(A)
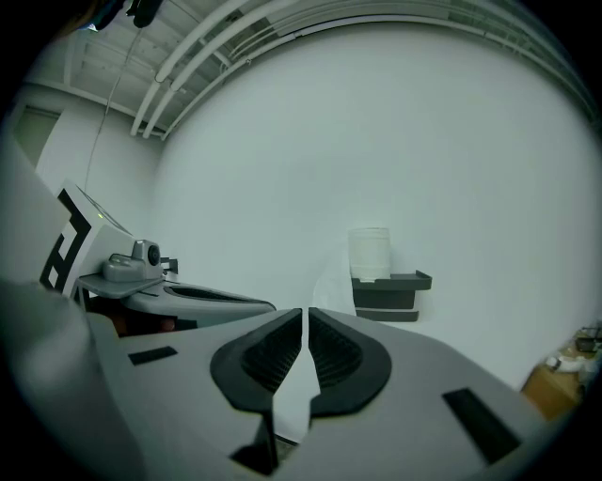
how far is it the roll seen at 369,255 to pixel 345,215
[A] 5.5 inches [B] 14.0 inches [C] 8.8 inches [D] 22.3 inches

[A] 5.5 inches

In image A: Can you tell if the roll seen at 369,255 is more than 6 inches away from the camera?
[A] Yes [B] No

[A] Yes

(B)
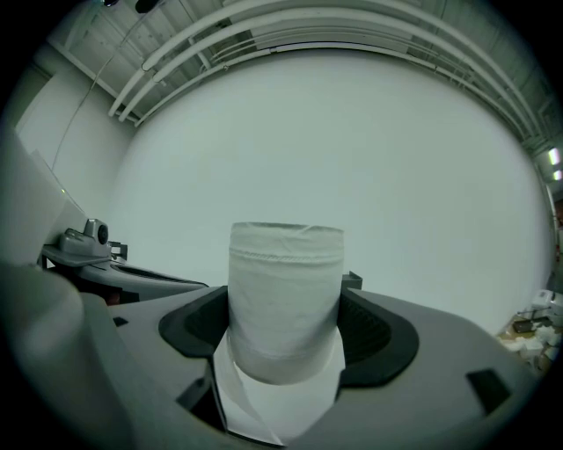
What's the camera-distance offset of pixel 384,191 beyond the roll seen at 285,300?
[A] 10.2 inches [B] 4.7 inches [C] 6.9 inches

[A] 10.2 inches

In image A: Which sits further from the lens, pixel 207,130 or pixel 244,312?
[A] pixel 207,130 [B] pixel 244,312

[A] pixel 207,130

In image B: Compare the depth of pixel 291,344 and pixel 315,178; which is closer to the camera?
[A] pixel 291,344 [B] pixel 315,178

[A] pixel 291,344

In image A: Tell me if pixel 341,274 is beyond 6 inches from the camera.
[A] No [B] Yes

[B] Yes

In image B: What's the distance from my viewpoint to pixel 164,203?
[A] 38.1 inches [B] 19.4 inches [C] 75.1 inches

[B] 19.4 inches

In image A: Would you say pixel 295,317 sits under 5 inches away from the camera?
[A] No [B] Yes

[B] Yes

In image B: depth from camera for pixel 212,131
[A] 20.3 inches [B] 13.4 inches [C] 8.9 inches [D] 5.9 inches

[A] 20.3 inches

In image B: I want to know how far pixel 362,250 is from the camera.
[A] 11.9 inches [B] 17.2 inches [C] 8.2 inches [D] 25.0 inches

[A] 11.9 inches

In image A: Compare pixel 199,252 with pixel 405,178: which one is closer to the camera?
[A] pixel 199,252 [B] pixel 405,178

[B] pixel 405,178

